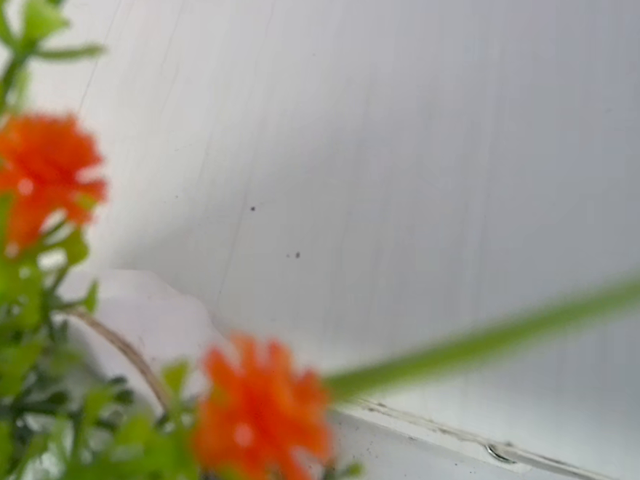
Report the depth value at pixel column 297, row 262. Measure in meters. A rough figure will do. 0.18 meters.
Report the depth value at pixel column 209, row 193. Measure in meters. A rough figure will do. 0.19 meters.
Report the depth value at pixel column 324, row 353. Measure in meters. A rough figure will do. 0.17 meters.
Report the depth value at pixel column 527, row 140. Measure in meters. A rough figure will do. 0.19 meters.
Report the depth value at pixel column 326, row 17. Measure in meters. A rough figure will do. 0.21 meters.
Report the depth value at pixel column 187, row 85. Measure in meters. A rough figure will do. 0.20 meters.
